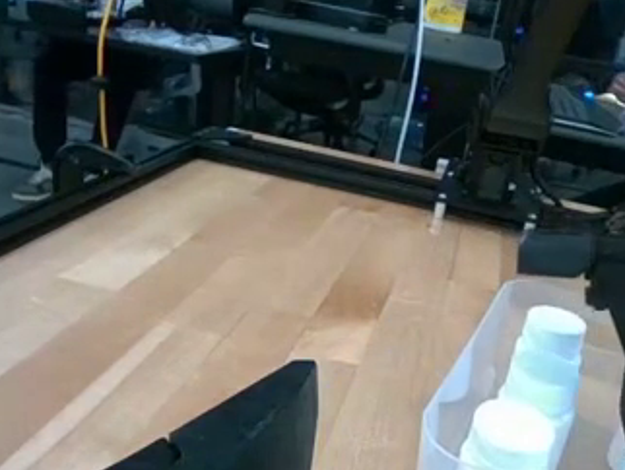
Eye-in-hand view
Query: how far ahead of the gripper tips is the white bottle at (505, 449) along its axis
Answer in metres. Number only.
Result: 0.133
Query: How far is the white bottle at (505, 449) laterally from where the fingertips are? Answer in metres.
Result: right by 0.036
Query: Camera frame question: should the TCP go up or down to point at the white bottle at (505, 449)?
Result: down
